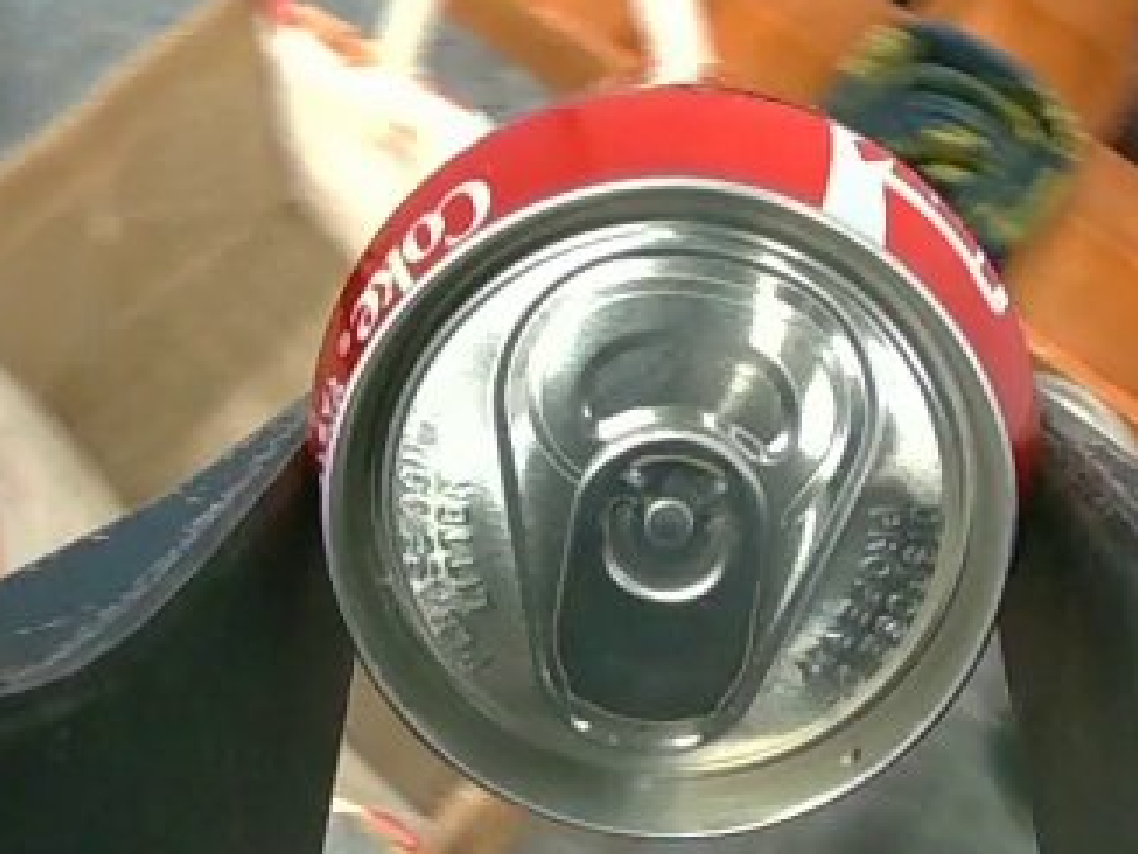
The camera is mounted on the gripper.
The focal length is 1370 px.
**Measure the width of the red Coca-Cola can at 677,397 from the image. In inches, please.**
It's about 2.4 inches across.

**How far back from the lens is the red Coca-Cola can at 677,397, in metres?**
About 0.110 metres.

